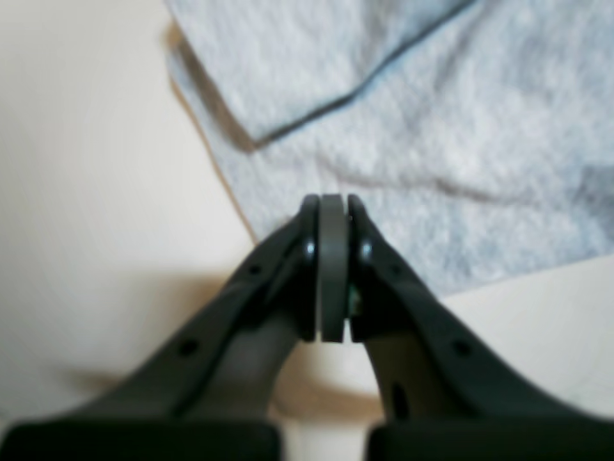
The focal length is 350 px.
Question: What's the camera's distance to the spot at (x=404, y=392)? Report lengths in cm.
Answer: Roughly 7.5 centimeters

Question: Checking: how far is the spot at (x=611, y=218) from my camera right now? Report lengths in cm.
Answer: Roughly 10.7 centimeters

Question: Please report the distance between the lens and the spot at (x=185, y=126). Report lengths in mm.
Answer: Roughly 166 millimeters

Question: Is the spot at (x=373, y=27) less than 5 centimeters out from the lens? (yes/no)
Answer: No

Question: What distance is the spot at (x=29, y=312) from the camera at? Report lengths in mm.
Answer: Roughly 251 millimeters

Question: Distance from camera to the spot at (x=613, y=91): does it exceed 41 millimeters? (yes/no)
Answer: Yes

